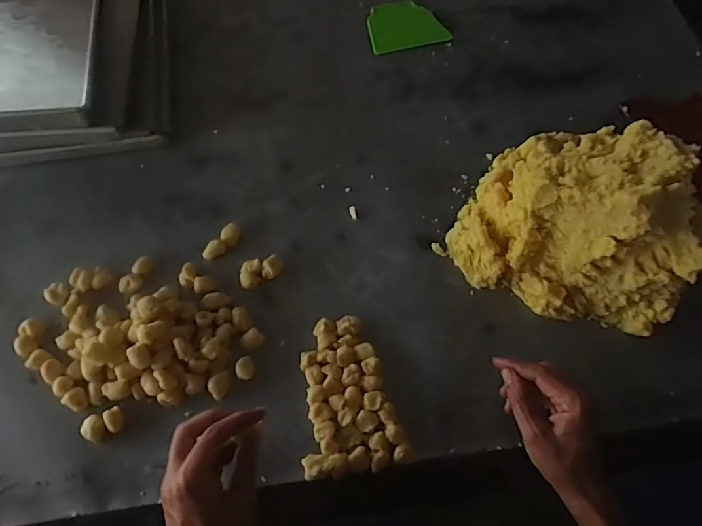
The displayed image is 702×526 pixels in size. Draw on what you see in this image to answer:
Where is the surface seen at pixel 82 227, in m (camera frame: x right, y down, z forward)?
(-0.322, -0.043, 0.603)

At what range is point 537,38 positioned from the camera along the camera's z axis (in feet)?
2.609

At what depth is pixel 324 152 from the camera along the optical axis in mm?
656

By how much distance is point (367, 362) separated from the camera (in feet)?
1.673

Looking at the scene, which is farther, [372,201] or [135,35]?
[135,35]

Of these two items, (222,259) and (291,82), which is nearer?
(222,259)

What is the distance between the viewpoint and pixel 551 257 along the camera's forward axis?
549 millimetres

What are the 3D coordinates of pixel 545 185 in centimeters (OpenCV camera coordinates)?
(20.1, -8.0, 50.2)

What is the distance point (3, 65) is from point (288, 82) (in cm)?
35.5

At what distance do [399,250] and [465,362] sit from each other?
0.152m

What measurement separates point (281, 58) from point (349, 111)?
139 millimetres

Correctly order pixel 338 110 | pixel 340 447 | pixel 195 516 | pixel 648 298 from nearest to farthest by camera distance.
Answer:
pixel 195 516, pixel 340 447, pixel 648 298, pixel 338 110

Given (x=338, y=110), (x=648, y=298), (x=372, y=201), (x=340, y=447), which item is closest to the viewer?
(x=340, y=447)

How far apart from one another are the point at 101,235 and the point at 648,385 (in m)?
0.638

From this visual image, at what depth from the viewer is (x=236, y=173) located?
0.635 metres

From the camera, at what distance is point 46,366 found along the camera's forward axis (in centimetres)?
50.2

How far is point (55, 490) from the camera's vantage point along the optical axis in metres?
0.469

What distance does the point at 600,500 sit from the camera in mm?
408

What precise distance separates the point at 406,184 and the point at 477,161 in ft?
0.345

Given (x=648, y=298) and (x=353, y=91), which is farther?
(x=353, y=91)

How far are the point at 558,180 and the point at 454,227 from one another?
0.138m

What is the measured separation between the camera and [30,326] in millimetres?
533

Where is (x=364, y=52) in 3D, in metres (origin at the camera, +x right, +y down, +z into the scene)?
(0.021, -0.319, 0.747)
